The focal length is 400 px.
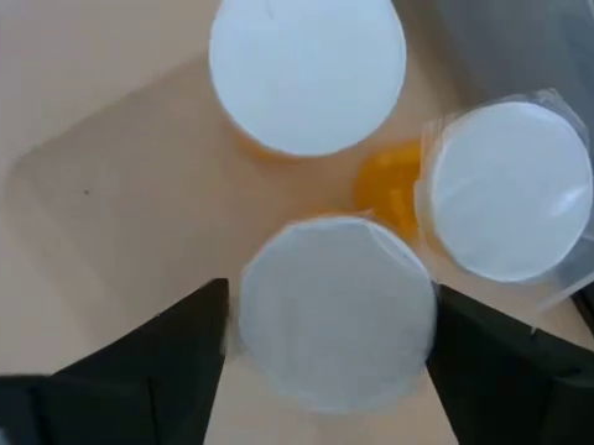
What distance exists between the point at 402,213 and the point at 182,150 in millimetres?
86

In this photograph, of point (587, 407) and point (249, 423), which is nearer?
point (587, 407)

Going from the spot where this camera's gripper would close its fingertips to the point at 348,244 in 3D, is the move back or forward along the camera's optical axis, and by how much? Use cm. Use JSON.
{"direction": "back", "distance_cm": 2.0}

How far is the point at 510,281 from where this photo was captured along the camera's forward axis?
0.101 metres

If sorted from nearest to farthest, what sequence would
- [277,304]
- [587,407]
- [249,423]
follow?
[587,407], [277,304], [249,423]

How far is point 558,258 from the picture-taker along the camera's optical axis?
0.102m

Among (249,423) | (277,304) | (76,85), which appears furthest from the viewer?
(249,423)

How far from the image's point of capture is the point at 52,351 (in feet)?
0.485

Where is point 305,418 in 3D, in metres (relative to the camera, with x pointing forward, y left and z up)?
(0.166, -0.003, -0.082)

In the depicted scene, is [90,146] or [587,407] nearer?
[587,407]

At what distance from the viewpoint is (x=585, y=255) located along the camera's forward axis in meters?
0.105

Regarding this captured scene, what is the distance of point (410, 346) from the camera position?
0.298ft

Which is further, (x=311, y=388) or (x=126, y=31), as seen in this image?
(x=126, y=31)

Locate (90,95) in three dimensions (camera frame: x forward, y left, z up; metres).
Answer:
(0.142, 0.075, 0.046)

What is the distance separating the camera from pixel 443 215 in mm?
97

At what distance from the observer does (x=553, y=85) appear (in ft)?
0.349

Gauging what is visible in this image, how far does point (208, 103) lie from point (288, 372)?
10.4 centimetres

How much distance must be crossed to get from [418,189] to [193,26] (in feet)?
0.344

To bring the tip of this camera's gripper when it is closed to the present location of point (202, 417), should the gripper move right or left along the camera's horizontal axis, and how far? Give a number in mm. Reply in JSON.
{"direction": "left", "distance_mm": 25}

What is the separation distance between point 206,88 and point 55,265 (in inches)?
3.43

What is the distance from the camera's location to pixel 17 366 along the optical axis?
14.6 cm

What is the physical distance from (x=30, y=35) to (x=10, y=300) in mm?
97

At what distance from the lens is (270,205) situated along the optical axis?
0.157 m

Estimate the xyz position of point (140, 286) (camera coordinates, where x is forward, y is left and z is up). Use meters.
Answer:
(0.151, 0.060, -0.025)

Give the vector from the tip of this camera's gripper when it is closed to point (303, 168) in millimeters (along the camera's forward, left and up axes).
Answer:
(48, 3, 40)

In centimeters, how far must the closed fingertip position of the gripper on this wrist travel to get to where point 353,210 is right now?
6.0

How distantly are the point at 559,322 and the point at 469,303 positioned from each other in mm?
129
